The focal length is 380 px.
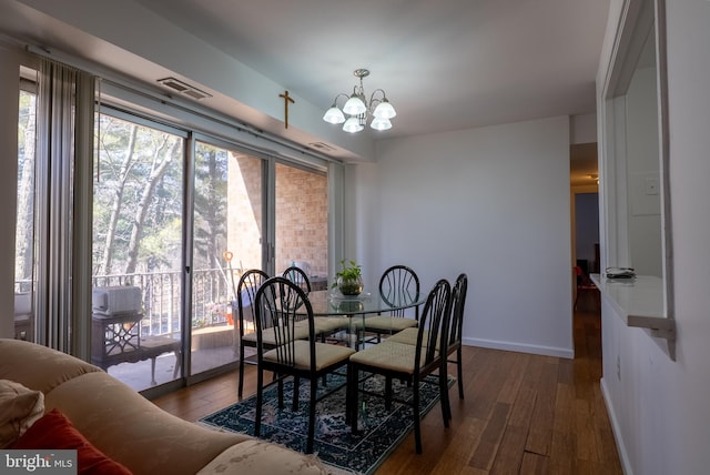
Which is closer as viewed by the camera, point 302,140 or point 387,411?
point 387,411

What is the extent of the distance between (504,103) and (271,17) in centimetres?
236

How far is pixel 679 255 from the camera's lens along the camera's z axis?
1060mm

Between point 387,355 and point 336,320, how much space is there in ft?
3.56

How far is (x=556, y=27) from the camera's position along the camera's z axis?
2.34m

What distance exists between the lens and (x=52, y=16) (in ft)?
5.72

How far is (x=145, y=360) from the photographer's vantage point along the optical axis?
9.48 ft

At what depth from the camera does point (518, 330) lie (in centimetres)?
417

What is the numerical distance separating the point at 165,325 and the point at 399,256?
2.80 metres

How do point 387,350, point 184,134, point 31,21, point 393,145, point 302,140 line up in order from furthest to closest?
1. point 393,145
2. point 302,140
3. point 184,134
4. point 387,350
5. point 31,21

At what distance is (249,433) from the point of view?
230 cm

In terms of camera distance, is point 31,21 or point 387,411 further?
point 387,411

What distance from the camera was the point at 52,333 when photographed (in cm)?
206

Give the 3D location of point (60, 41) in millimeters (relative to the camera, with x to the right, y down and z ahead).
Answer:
(-1515, -1007, 1965)

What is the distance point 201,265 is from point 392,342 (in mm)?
1777

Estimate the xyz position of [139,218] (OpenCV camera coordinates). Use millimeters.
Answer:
(-1593, -143, 2820)

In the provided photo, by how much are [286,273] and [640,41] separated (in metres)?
2.96

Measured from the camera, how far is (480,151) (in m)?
4.38

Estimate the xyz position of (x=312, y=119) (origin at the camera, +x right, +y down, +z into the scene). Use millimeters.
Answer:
(-411, -1136, 3674)

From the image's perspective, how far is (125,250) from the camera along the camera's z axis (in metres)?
2.74

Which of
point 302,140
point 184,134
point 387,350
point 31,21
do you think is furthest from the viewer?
point 302,140

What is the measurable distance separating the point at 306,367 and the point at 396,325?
1.22 metres

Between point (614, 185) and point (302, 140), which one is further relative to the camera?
point (302, 140)
